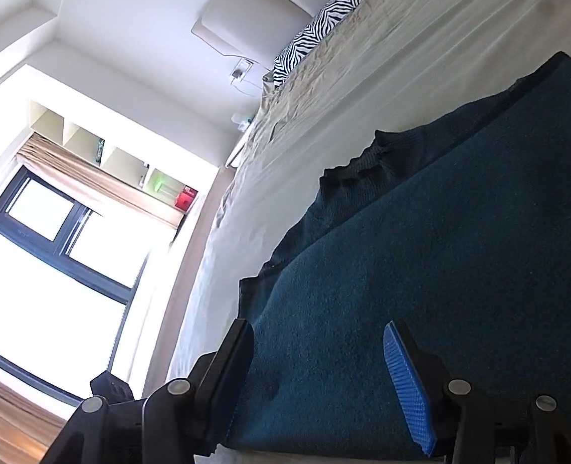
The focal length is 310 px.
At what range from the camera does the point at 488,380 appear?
12.9cm

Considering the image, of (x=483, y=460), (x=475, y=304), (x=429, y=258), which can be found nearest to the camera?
(x=483, y=460)

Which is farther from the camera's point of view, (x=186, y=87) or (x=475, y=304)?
(x=186, y=87)

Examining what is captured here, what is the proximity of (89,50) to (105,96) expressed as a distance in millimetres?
526

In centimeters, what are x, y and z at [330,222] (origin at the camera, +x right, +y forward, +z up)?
(5.2, 35.4, 1.1)

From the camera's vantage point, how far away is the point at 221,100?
2.135 metres

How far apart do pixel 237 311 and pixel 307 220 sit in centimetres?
20.9

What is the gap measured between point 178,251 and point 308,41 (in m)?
1.449

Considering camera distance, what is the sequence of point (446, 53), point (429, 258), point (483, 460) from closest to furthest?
point (483, 460)
point (429, 258)
point (446, 53)

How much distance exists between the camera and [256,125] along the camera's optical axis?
1.391 meters

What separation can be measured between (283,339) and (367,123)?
1.053 ft

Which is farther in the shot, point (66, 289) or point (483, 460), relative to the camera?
point (66, 289)

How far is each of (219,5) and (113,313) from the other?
228.0cm

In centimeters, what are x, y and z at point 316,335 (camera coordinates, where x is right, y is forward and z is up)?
(2.8, 28.3, -9.8)

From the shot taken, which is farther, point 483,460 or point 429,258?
point 429,258

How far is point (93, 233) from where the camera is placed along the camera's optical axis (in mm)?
2294

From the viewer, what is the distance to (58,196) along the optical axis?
2.222 metres

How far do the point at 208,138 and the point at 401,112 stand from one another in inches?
81.29

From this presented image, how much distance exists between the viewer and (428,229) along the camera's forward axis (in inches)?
8.72

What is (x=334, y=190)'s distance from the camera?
1.230ft

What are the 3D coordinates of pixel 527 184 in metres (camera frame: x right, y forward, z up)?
(0.156, 0.156, 0.034)

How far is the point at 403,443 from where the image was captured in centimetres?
15.0

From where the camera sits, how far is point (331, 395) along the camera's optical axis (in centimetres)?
22.8
